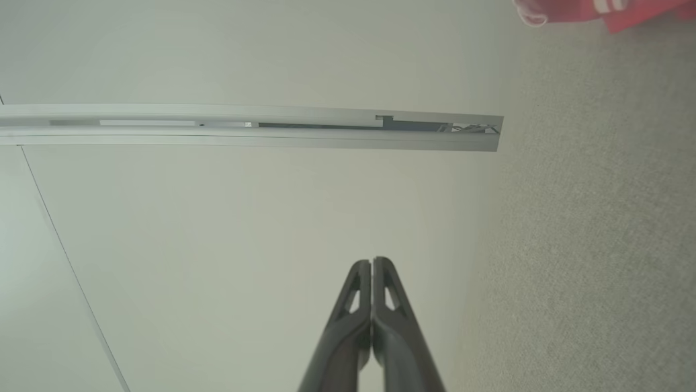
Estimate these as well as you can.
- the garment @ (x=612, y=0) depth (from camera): 150mm
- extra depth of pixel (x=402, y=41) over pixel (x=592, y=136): 409mm
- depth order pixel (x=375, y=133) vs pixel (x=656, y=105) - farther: Pixel (x=375, y=133)
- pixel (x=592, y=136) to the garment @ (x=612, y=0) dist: 88mm
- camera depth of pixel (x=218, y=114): 689mm
